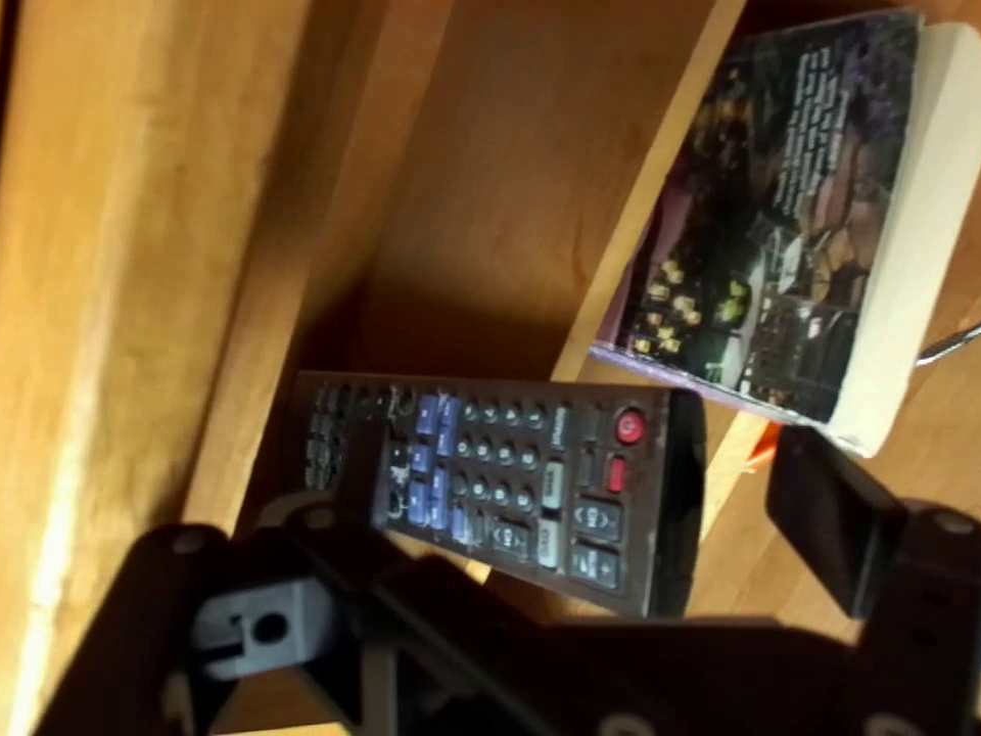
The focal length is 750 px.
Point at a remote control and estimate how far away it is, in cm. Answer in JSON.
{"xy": [541, 473], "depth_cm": 18.4}
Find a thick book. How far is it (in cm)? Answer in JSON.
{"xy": [773, 305], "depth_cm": 21.6}
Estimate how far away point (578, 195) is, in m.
0.213
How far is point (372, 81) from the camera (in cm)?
29.9
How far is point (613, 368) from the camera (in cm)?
30.4
